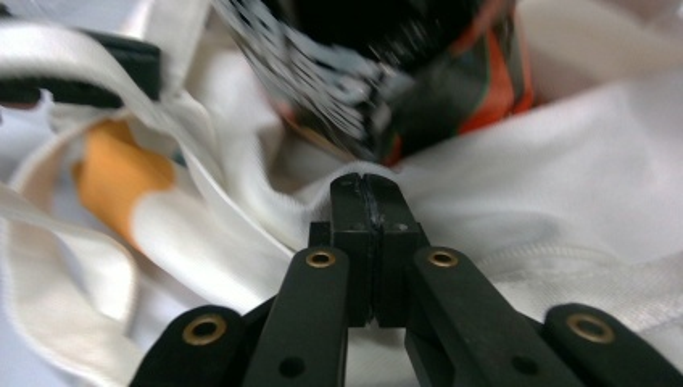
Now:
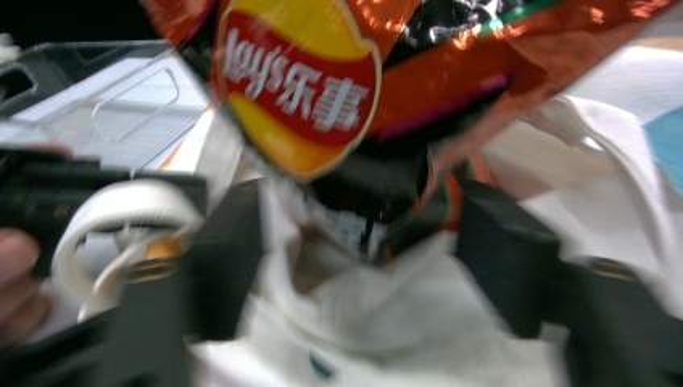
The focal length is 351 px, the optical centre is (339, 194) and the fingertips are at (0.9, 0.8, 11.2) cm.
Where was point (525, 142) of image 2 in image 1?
[569, 32]
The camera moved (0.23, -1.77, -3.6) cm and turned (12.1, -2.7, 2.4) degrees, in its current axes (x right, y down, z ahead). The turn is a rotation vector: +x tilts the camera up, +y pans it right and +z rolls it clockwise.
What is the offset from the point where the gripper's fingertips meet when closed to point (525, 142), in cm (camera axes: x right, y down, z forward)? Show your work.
Match in image 1: (569, 32)
Lens distortion: small
With the camera's turn undone = (569, 32) rotated by (-12.1, 2.7, -2.4) degrees = (570, 102)
Shift in x = 570 - 525 = 45 px
Pixels from centre = 570 - 339 = 231 px
Depth = (focal length * move right - pixels from centre * move ahead) / shift = (351 * 0.23 - 231 * (-3.6)) / 45 = (80.73 - (-831.6)) / 45 = 912.33 / 45 = 20.3 cm
Right of the camera = (x - centre x) * depth / focal length = (525 - 339) * 20.3 / 351 = 10.8 cm
Down from the camera = (y - centre y) * depth / focal length = (142 - 194) * 20.3 / 351 = -3.0 cm
Offset = (right, down, depth) - fingertips = (10.8, -3.0, 20.3) - (0.9, 0.8, 11.2) = (9.9, -3.8, 9.1) cm
Would the fingertips close on that exact spot? no
